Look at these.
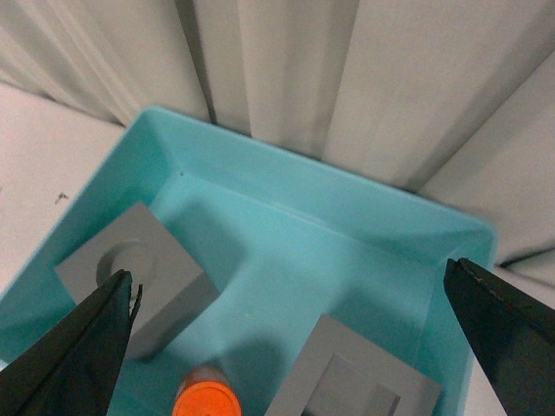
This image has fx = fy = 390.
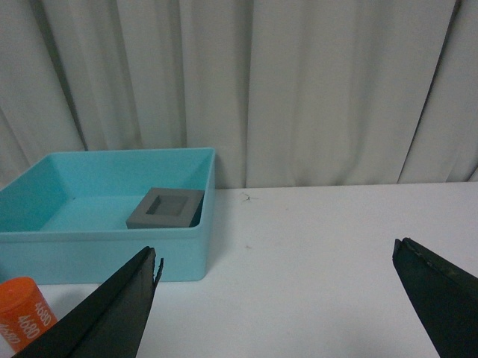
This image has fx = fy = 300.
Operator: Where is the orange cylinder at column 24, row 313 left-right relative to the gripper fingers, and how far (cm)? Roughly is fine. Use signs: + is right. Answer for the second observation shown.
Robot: -23
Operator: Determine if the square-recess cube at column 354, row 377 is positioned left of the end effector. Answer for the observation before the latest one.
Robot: no
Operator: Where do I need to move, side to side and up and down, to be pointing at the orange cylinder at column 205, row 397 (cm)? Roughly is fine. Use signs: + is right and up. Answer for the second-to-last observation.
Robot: [-3, -19]
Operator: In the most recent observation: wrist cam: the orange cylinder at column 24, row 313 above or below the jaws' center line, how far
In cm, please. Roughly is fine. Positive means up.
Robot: -20
